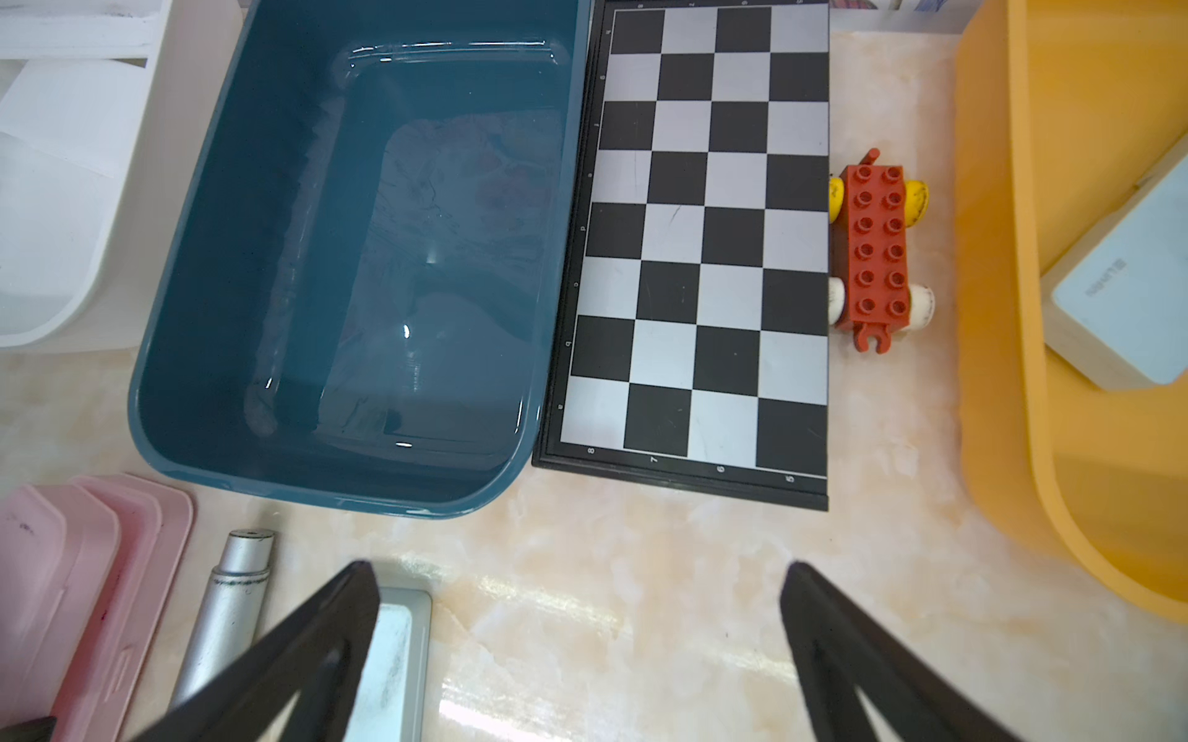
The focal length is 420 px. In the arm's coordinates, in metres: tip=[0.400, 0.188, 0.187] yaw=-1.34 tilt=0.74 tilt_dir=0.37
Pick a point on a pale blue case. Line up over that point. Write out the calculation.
Pale blue case: at (398, 656)
Going straight down, the gripper lands at: (617, 520)
Error right in the image: about -0.123 m
Error up in the image: about -0.068 m
Image right, in the arm's axes = (cos(yaw), sin(yaw)) = (cos(-1.34), sin(-1.34)) = (0.229, -0.973)
Image up, in the arm's axes = (-sin(yaw), cos(yaw)) = (0.973, 0.229)
Move = error right * image right + error up * image up = -0.123 * (0.229, -0.973) + (-0.068) * (0.973, 0.229) = (-0.094, 0.104) m
New position = tip + move = (0.400, 0.188) + (-0.094, 0.104) = (0.306, 0.292) m
Length of the move = sqrt((-0.094)^2 + 0.104^2) = 0.140 m
Lined up to begin with (within 0.02 m)? 0.140 >= 0.02, so no
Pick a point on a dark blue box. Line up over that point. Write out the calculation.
Dark blue box: at (138, 412)
Going straight down, the gripper lands at: (617, 520)
Error right in the image: about -0.264 m
Error up in the image: about 0.054 m
Image right, in the arm's axes = (cos(yaw), sin(yaw)) = (cos(-1.34), sin(-1.34)) = (0.229, -0.973)
Image up, in the arm's axes = (-sin(yaw), cos(yaw)) = (0.973, 0.229)
Move = error right * image right + error up * image up = -0.264 * (0.229, -0.973) + 0.054 * (0.973, 0.229) = (-0.008, 0.269) m
New position = tip + move = (0.400, 0.188) + (-0.008, 0.269) = (0.392, 0.457) m
Length of the move = sqrt((-0.008)^2 + 0.269^2) = 0.269 m
Lined up to begin with (within 0.02 m)? 0.269 >= 0.02, so no
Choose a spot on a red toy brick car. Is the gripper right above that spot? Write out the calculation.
Red toy brick car: at (877, 251)
Going straight down, the gripper lands at: (617, 520)
Error right in the image: about 0.156 m
Error up in the image: about 0.145 m
Image right, in the arm's axes = (cos(yaw), sin(yaw)) = (cos(-1.34), sin(-1.34)) = (0.229, -0.973)
Image up, in the arm's axes = (-sin(yaw), cos(yaw)) = (0.973, 0.229)
Move = error right * image right + error up * image up = 0.156 * (0.229, -0.973) + 0.145 * (0.973, 0.229) = (0.177, -0.119) m
New position = tip + move = (0.400, 0.188) + (0.177, -0.119) = (0.577, 0.069) m
Length of the move = sqrt(0.177^2 + (-0.119)^2) = 0.213 m
Lined up (within 0.02 m)? 0.213 >= 0.02, so no
